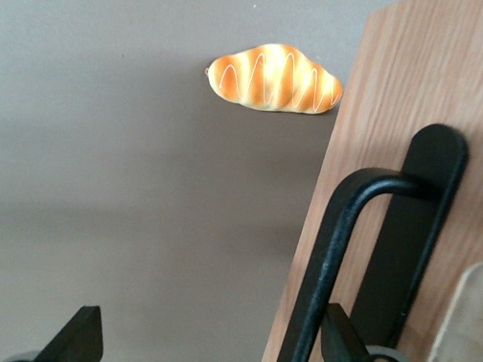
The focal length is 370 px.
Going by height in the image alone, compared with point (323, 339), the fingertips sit higher.
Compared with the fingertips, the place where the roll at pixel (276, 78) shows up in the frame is higher.
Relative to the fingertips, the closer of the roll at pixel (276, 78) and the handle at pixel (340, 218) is the handle.
